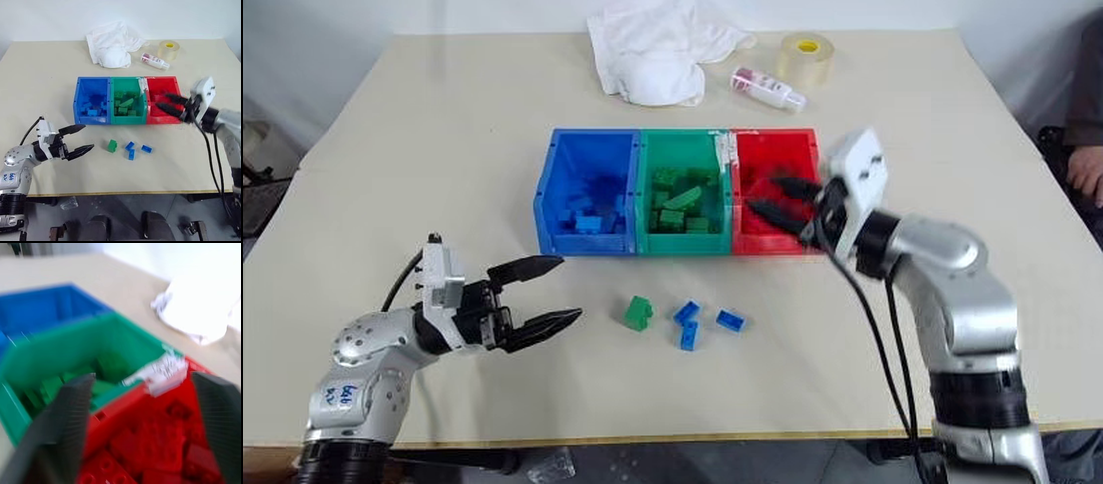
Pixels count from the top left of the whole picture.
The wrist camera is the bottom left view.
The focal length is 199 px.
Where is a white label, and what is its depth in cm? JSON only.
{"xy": [164, 371], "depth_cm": 19.6}
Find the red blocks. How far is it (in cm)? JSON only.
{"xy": [161, 444], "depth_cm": 17.7}
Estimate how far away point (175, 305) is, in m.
0.459
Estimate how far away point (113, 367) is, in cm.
26.0
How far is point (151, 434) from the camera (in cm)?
18.4
